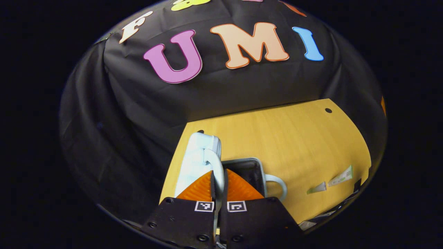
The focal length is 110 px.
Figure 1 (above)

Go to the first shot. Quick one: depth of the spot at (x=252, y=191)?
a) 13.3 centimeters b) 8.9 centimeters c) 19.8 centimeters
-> b
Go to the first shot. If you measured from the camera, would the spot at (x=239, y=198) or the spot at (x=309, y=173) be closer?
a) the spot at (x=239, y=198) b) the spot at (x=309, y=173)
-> a
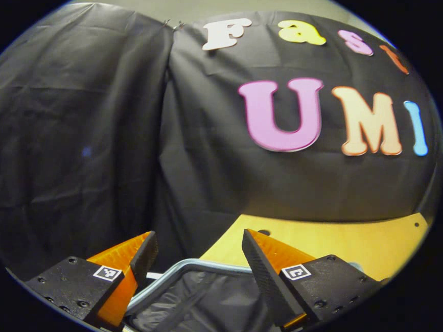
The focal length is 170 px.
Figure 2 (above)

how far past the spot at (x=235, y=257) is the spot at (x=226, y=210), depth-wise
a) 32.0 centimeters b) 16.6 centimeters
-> a
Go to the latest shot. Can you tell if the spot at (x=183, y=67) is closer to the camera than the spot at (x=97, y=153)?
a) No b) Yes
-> a
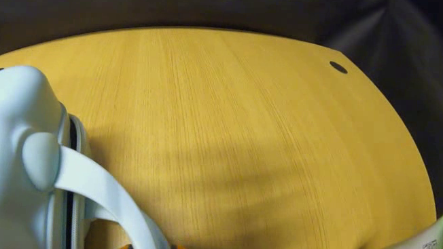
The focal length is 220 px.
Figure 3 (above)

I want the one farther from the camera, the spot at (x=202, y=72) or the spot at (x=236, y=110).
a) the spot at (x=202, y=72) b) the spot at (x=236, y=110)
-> a
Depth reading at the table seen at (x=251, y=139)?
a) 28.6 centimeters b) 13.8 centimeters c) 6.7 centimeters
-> a
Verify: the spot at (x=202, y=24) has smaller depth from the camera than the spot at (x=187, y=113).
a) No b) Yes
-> a
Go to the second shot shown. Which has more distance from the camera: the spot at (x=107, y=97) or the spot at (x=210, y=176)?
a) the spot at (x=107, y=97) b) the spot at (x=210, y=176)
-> b
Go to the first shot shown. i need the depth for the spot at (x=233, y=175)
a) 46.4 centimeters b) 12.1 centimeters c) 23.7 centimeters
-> b
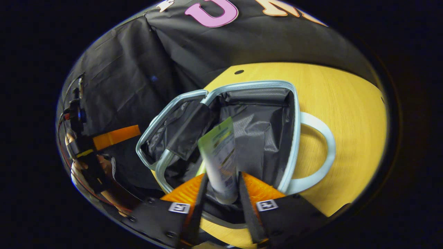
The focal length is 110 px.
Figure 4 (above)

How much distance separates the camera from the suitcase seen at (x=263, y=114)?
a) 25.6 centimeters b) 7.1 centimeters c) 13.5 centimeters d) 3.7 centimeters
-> a
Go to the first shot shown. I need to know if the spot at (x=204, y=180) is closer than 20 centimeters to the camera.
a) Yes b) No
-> a
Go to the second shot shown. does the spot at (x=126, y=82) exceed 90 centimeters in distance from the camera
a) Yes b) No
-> b
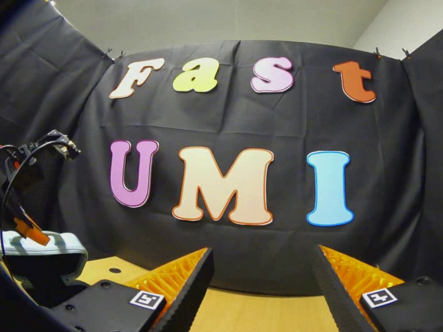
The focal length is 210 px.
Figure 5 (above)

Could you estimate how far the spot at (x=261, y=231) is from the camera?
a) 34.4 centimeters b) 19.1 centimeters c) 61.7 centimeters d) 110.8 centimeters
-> c
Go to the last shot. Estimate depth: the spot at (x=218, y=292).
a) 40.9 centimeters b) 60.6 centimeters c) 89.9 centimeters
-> b
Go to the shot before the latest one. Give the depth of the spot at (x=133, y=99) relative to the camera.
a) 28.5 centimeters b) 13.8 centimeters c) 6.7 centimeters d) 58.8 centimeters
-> d
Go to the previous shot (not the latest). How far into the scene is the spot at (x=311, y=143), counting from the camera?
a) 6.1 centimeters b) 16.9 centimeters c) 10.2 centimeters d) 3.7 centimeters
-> b
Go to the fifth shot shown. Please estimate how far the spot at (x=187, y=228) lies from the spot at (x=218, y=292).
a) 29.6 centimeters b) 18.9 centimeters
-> a
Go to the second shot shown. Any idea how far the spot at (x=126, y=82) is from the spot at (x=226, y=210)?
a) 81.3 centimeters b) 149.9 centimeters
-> a
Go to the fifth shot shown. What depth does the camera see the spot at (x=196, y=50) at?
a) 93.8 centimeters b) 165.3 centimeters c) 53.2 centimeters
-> a
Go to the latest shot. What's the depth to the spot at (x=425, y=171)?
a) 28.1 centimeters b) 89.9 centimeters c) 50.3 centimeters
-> c
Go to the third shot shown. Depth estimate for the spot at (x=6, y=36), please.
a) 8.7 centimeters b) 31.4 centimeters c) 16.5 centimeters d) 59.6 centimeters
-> b
